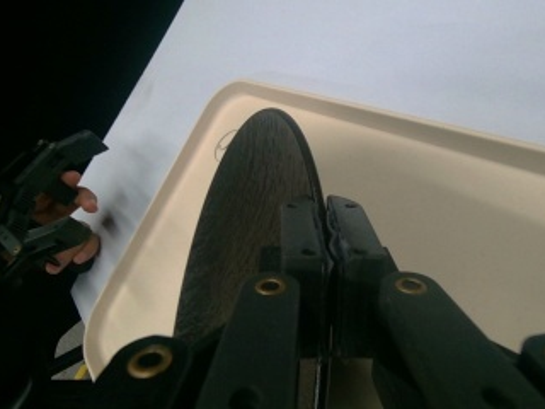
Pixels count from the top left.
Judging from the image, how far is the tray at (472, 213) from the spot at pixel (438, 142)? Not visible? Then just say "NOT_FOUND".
41 mm

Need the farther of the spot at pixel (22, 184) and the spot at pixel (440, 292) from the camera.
The spot at pixel (22, 184)

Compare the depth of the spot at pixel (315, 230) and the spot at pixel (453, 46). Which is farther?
The spot at pixel (453, 46)

